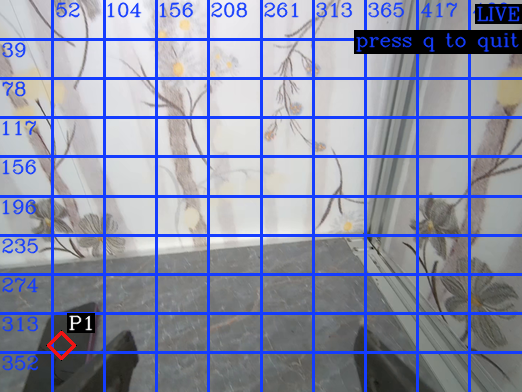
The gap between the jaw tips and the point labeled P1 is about 37.6 centimetres.
